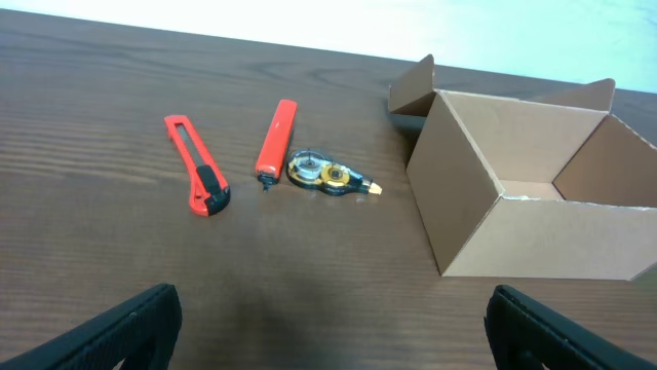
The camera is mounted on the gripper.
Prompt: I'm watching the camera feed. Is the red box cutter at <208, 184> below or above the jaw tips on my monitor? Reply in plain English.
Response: The red box cutter at <208, 184> appears above the jaw tips in the frame.

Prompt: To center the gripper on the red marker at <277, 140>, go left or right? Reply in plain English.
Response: To bring the tool in line with the red marker at <277, 140>, nudge it left.

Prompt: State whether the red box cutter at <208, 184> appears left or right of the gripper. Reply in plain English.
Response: The side of the gripper that the red box cutter at <208, 184> is on is the left.

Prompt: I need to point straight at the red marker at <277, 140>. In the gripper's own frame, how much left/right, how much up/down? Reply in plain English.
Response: To center the red marker at <277, 140> on the tool axis, the gripper moves 5.1 cm left and 2.9 cm down.

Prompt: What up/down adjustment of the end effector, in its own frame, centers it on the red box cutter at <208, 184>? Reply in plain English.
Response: For the arm to point straight at the red box cutter at <208, 184>, its up/down shift in the gripper's frame is 5.5 cm down.

